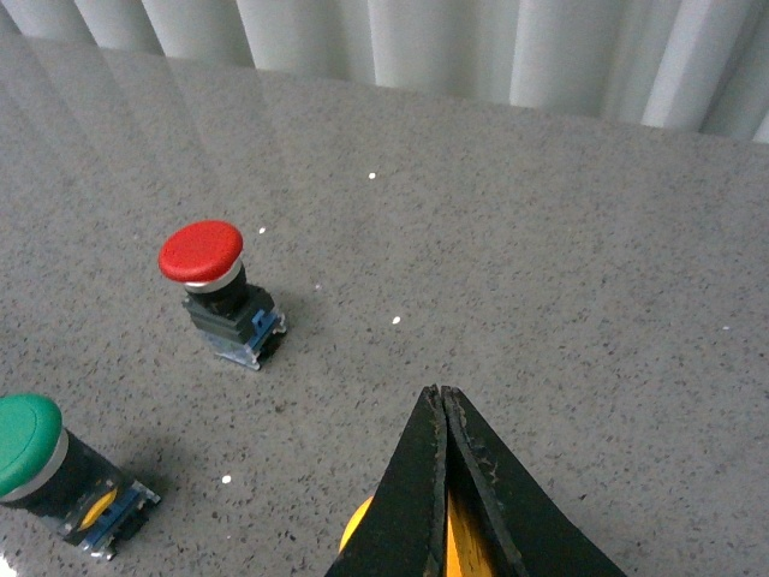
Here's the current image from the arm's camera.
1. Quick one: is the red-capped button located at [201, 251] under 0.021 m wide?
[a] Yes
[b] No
[b] No
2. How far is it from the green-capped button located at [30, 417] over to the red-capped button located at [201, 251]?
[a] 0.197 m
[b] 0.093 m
[b] 0.093 m
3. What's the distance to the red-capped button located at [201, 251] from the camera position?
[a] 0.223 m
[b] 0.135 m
[a] 0.223 m
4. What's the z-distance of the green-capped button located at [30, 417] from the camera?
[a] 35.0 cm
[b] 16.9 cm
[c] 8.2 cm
[b] 16.9 cm
